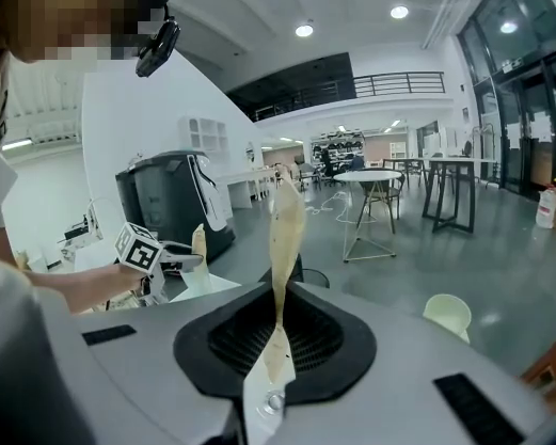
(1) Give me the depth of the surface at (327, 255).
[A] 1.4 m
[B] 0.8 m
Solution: [A]
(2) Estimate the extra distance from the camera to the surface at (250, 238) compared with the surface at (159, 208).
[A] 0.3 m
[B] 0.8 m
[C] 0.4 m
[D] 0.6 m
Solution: [B]
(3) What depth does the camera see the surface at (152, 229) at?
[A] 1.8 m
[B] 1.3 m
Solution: [B]
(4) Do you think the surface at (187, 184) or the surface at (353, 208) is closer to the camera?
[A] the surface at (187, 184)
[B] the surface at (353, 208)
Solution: [A]
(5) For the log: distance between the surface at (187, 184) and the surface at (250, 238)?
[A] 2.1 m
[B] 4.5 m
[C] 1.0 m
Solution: [C]
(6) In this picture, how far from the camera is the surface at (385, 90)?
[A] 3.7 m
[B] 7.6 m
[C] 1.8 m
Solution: [A]
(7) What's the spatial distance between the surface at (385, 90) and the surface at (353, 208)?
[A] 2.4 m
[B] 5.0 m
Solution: [B]
